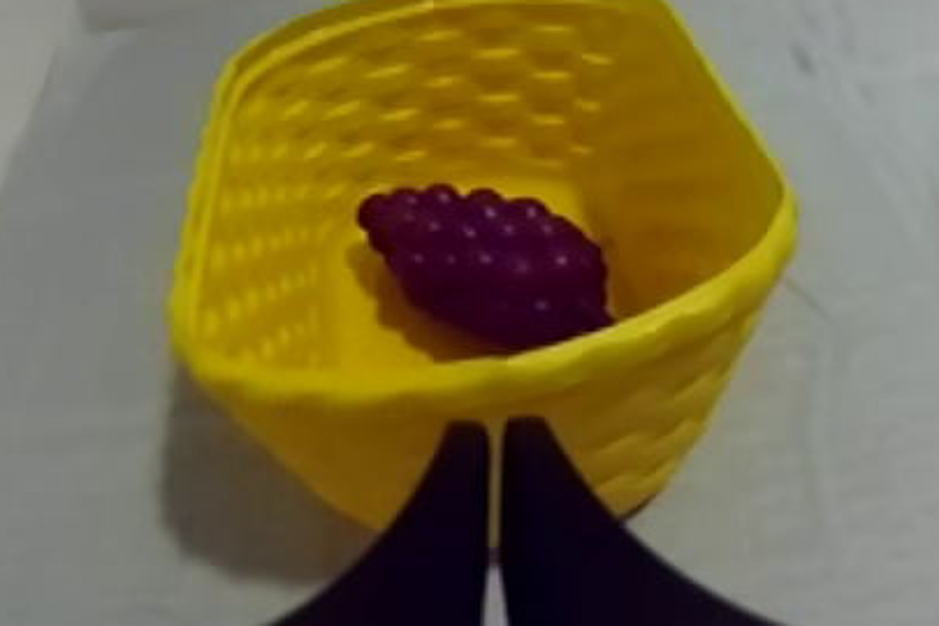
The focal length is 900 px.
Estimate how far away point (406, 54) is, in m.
0.412
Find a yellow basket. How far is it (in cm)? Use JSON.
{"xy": [689, 358], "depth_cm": 23.9}
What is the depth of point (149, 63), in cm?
63.5
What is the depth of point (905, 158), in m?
0.431
